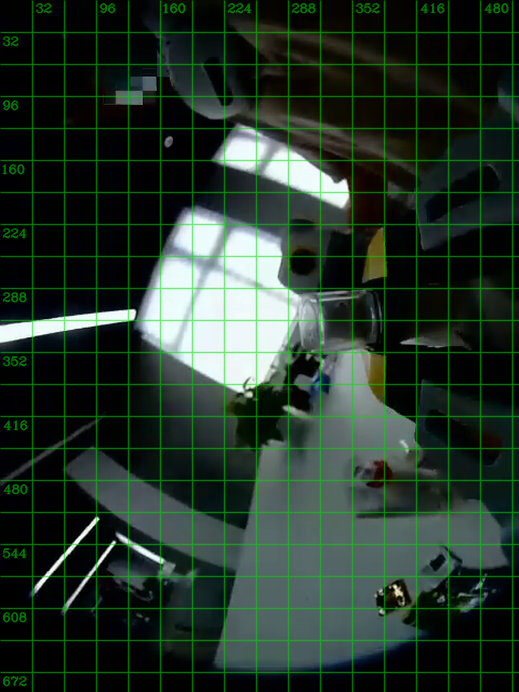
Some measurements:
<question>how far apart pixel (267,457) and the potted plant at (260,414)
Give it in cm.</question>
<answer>Approx. 54 cm.</answer>
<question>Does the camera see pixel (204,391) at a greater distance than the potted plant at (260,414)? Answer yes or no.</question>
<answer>Yes.</answer>
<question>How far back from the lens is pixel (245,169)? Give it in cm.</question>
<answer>Approx. 221 cm.</answer>
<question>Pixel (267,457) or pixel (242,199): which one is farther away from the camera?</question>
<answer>Pixel (242,199).</answer>
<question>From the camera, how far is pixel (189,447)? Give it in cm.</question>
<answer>Approx. 248 cm.</answer>
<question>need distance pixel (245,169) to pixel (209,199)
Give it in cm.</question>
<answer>Approx. 56 cm.</answer>
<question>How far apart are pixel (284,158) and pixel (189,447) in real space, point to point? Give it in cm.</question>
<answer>Approx. 370 cm.</answer>
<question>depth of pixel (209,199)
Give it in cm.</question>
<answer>Approx. 227 cm.</answer>
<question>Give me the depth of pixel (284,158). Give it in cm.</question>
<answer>Approx. 217 cm.</answer>
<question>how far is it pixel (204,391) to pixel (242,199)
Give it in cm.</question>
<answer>Approx. 220 cm.</answer>
